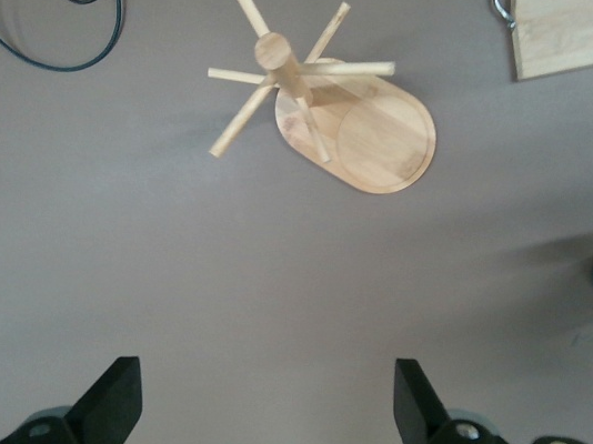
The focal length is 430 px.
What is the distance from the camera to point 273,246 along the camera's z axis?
0.611 metres

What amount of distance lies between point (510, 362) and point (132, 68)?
2.195 ft

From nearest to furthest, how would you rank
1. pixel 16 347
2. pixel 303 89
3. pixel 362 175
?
pixel 303 89 → pixel 362 175 → pixel 16 347

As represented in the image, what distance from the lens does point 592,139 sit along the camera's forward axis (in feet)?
1.800

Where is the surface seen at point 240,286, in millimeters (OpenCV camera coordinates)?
(-81, 94, 625)

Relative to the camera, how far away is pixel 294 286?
617 millimetres

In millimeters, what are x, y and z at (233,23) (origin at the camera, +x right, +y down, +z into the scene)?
(-83, -263, 567)

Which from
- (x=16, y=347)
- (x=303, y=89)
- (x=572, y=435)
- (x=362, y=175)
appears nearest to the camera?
(x=303, y=89)

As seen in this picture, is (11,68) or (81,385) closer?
(11,68)

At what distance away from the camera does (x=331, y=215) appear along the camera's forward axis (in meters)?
0.596

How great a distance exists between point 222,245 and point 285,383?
228 millimetres

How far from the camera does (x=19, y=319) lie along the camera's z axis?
0.667 m

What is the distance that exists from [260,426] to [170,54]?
1.837 ft

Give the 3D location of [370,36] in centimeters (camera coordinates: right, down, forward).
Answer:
(9.5, -24.0, 55.3)

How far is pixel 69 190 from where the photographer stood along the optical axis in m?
0.625

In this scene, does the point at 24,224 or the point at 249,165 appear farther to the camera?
the point at 24,224

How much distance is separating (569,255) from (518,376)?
0.607ft

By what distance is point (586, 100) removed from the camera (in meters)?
0.541

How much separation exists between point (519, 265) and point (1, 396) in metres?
0.822

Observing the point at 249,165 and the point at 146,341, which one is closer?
the point at 249,165

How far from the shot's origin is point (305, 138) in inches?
22.47

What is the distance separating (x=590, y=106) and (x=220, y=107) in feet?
1.569

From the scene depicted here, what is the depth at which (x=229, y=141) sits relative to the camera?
1.094 ft
